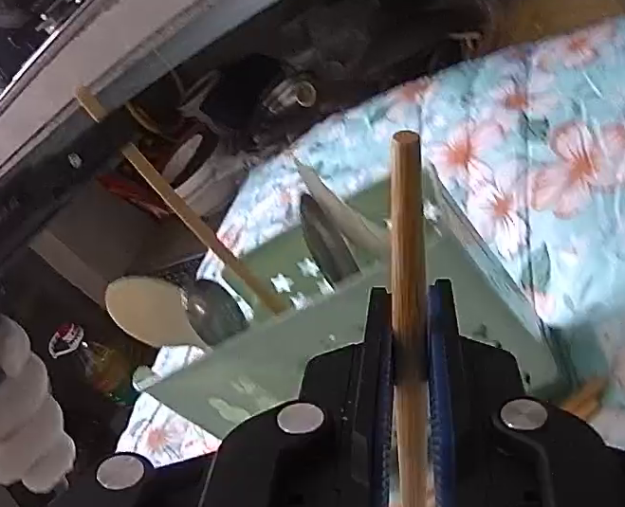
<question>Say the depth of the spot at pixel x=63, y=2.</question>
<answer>Somewhere near 86 centimeters.</answer>
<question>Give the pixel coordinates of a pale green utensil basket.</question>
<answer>x=321, y=334</answer>
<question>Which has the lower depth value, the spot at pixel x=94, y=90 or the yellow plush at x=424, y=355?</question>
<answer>I can't tell, because I don't see any yellow plush.</answer>
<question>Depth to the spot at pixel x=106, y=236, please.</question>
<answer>It's roughly 115 centimeters from the lens.</answer>
